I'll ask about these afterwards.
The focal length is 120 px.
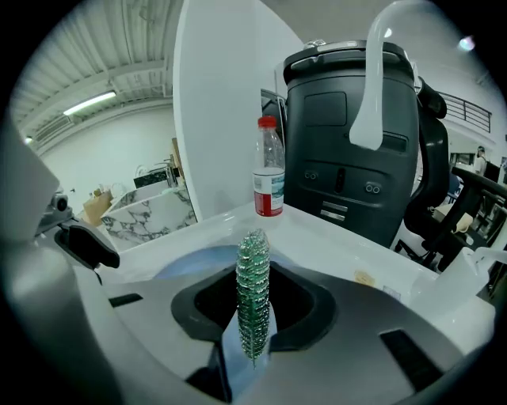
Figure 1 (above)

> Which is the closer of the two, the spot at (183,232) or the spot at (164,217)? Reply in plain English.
I'd say the spot at (183,232).
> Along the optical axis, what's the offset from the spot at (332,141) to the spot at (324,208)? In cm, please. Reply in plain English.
The gap is 10.8 centimeters.
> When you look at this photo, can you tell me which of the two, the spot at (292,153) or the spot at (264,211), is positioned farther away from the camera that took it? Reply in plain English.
The farther one is the spot at (292,153).
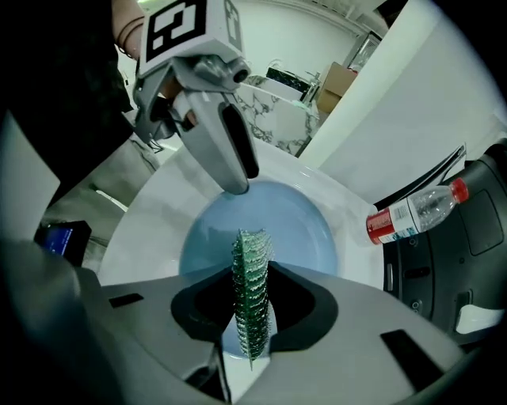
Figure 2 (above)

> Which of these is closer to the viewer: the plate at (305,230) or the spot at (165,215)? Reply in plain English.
That's the spot at (165,215).
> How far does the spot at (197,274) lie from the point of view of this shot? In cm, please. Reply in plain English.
It's about 6.9 centimeters away.
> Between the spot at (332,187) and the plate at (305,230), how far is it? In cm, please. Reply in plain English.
Around 12.9 centimeters.
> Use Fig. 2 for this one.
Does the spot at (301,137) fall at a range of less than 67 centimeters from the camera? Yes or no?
Yes
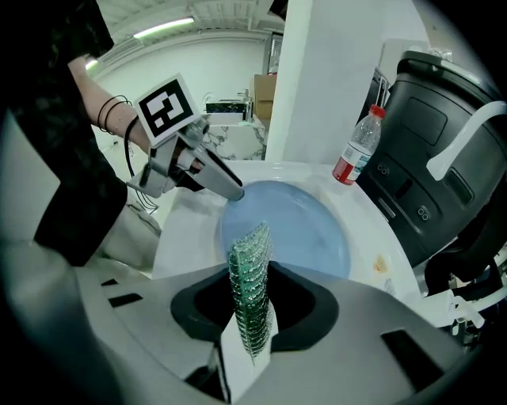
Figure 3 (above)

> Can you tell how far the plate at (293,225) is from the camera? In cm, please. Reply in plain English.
Estimated at 22.5 centimeters.
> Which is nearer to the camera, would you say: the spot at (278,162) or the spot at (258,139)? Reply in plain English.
The spot at (278,162), by the look of it.
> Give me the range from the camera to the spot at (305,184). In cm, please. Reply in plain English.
About 30.7 centimeters.
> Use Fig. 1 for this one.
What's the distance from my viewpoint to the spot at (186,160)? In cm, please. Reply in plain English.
About 26.3 centimeters from the camera.
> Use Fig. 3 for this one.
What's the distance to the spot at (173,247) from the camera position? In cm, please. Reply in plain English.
Approximately 16.5 centimeters.
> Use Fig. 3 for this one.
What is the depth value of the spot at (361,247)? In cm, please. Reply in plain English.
Approximately 19.4 centimeters.
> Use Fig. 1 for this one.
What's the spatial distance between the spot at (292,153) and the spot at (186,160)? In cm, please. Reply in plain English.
Roughly 41.3 centimeters in a straight line.
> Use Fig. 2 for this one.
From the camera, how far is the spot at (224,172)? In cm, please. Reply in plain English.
It's roughly 10.2 centimeters from the lens.
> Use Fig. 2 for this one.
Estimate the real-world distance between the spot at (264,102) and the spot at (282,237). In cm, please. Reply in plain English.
I'd say 53.4 centimeters.
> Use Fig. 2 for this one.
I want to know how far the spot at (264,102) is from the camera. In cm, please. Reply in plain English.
Roughly 41.6 centimeters from the viewpoint.
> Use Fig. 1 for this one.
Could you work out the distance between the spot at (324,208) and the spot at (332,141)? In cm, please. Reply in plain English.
About 26.5 centimeters apart.
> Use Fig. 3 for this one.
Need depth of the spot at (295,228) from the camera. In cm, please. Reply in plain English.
Its depth is about 22.2 centimeters.
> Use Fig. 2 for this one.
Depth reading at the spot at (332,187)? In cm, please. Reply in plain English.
Estimated at 24.0 centimeters.
